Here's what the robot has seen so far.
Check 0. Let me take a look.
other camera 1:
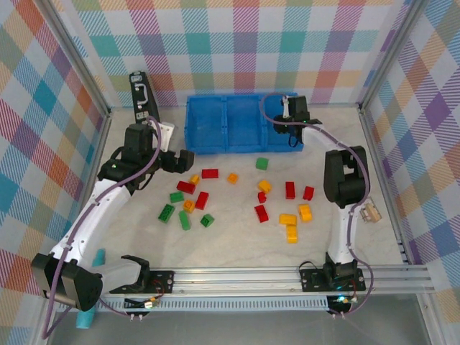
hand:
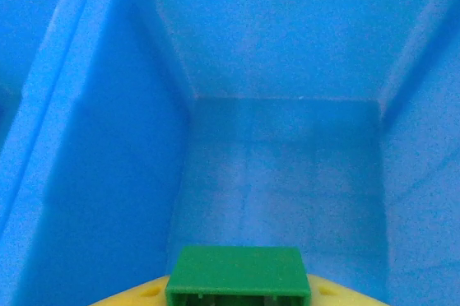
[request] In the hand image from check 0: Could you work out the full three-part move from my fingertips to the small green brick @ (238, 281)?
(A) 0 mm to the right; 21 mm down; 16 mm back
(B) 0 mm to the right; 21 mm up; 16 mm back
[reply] (B) 0 mm to the right; 21 mm up; 16 mm back
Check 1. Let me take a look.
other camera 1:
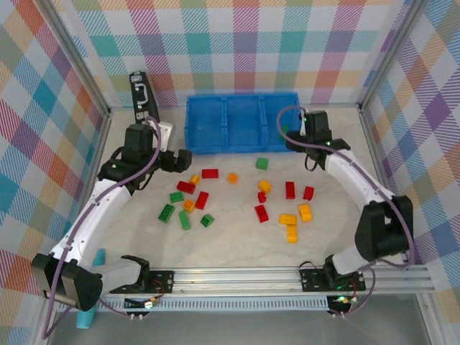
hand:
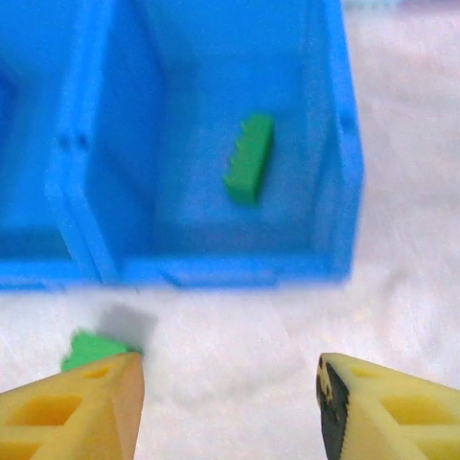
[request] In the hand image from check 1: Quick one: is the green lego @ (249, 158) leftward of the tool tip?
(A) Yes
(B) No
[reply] (B) No
